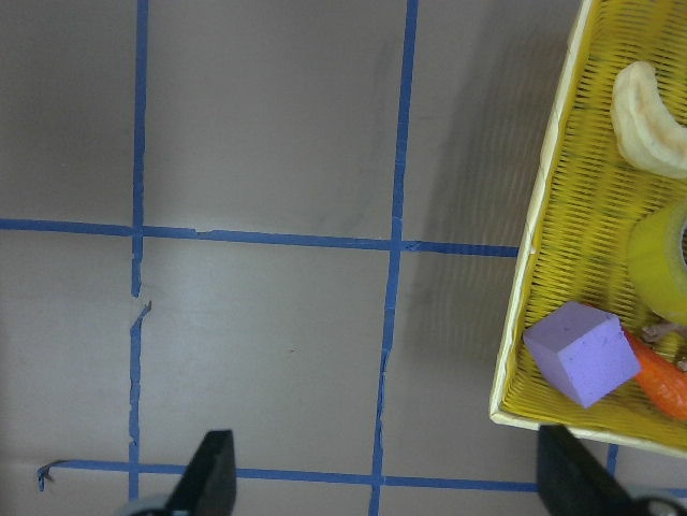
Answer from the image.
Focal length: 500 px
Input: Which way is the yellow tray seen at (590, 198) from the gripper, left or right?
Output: right
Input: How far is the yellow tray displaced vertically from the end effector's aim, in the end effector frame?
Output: up by 0.083 metres
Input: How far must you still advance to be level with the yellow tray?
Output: 0.317 metres
